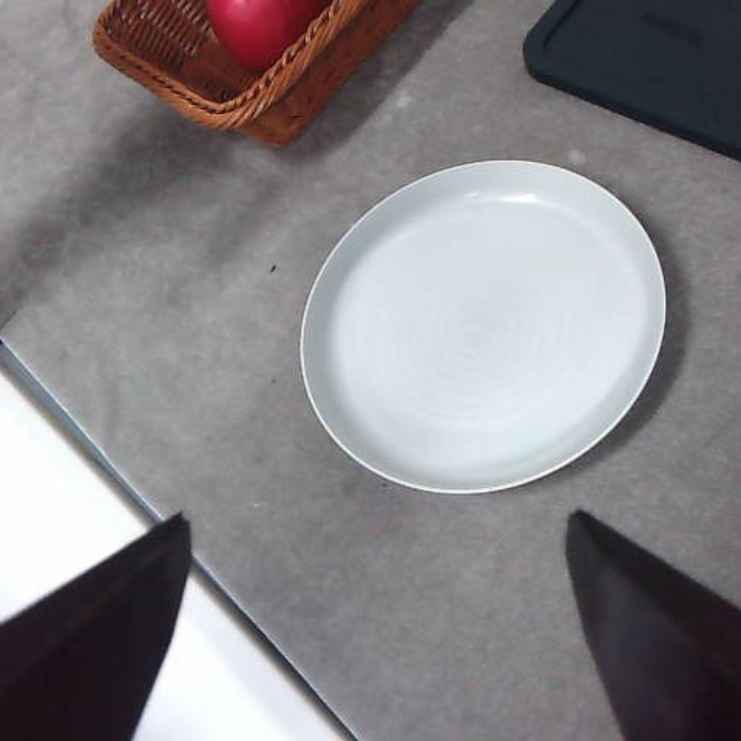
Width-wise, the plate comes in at 19cm.
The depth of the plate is 36cm.
